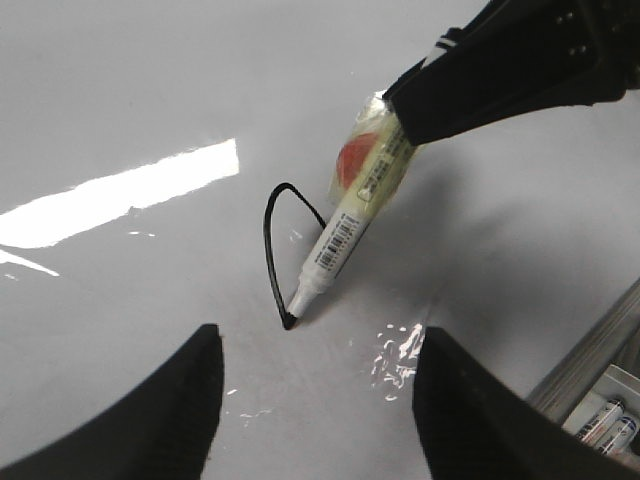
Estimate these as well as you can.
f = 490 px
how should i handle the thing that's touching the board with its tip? hold the barrel, press lightly
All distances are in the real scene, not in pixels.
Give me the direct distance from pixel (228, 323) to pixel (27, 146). Roughly 10.0 cm.
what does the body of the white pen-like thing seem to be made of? looks like plastic
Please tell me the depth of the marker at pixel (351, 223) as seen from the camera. Roughly 20.1 cm.
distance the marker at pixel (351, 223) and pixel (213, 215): Roughly 5.8 cm.
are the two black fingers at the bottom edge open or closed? open, spread apart
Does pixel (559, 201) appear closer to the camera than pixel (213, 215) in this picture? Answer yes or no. No.
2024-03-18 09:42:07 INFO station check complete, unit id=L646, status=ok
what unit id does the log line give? L646
